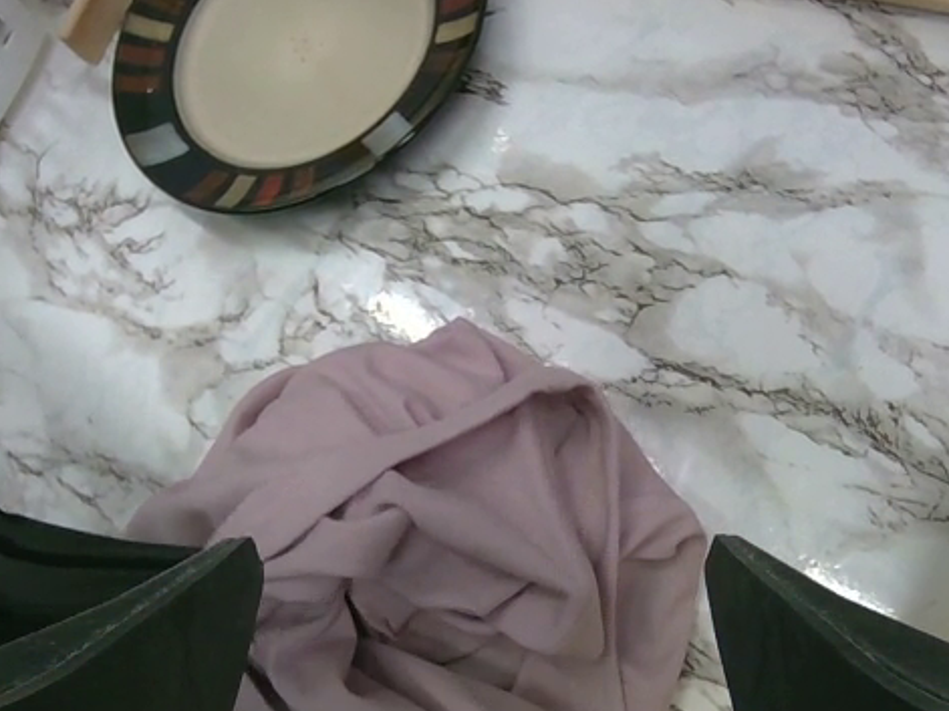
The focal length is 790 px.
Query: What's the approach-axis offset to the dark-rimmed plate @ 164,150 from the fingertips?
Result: About 32 cm.
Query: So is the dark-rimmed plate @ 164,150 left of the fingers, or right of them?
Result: Left.
